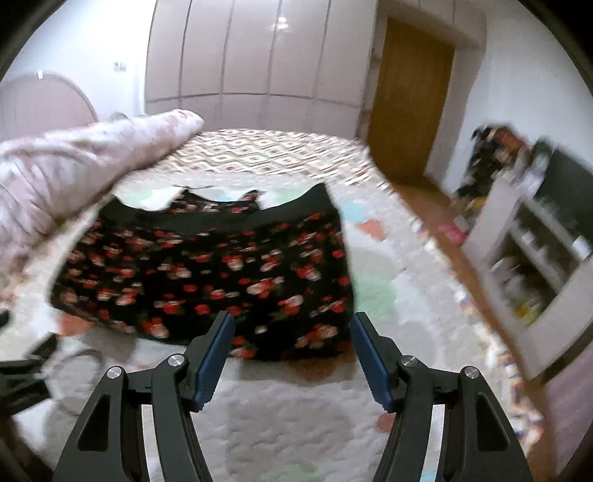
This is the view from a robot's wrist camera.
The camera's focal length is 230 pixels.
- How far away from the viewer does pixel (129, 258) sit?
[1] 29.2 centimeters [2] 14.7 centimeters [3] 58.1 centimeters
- [1] 29.2 centimeters
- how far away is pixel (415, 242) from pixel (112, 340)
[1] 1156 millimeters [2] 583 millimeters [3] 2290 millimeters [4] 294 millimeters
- [2] 583 millimeters
